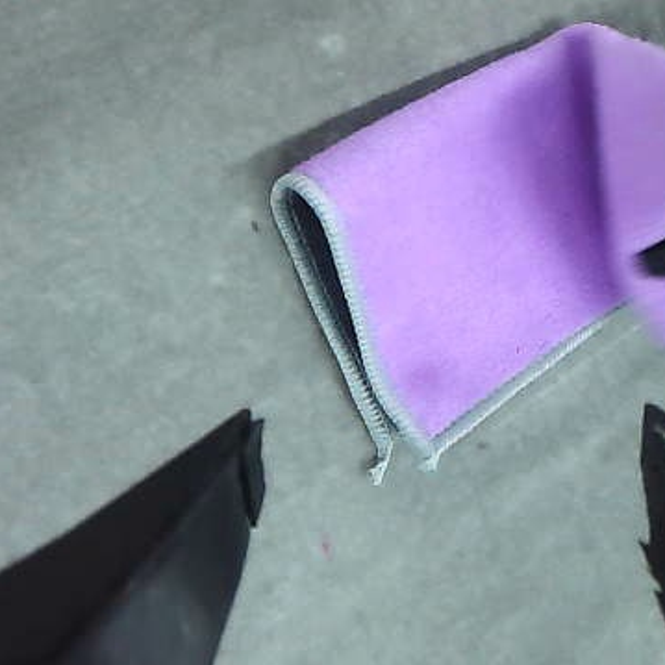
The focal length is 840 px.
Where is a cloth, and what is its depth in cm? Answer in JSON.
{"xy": [465, 236], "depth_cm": 30.9}
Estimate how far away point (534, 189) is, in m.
0.33
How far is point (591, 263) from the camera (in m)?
0.34
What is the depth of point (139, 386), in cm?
26.4
